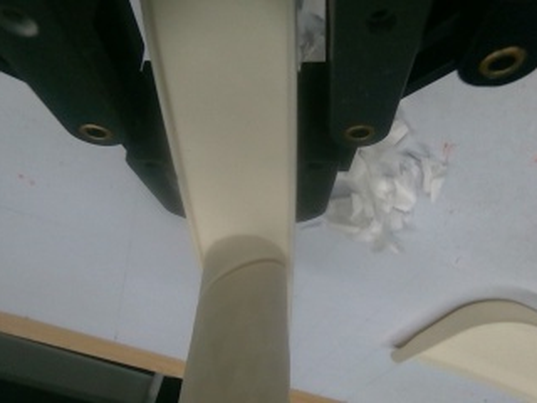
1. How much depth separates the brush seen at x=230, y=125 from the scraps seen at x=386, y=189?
11.1 cm
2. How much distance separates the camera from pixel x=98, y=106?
6.5 cm
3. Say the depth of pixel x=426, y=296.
24.4 cm
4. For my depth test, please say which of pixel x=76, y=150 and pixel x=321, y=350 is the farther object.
pixel x=321, y=350
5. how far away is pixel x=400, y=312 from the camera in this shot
26.1 cm
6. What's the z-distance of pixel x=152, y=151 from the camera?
8.2 cm
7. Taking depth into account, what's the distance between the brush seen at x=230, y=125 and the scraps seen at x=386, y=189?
13.1 cm
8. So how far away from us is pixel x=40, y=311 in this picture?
32.4 cm
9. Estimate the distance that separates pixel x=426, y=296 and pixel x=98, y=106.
24.1 cm
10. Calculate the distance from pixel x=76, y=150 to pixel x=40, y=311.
20.2 cm
